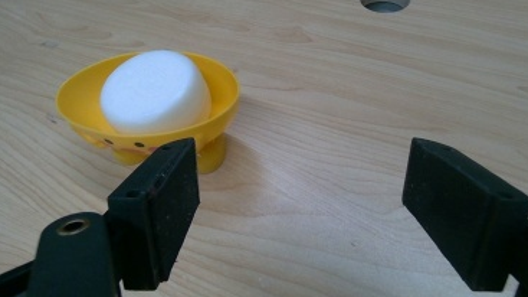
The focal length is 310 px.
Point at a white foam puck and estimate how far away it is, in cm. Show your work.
Position in the image: (153, 91)
Endpoints: (99, 98), (206, 85)
Size in pixels = sqrt((206 - 99)^2 + (98 - 85)^2) = 108 px
Physical size ≈ 6.5 cm
Distance = focal length * physical size / size in pixels = 310 * 6.5 / 108 = 18.7 cm
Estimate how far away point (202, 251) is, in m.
0.19
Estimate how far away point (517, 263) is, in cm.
6.9
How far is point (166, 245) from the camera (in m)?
0.07
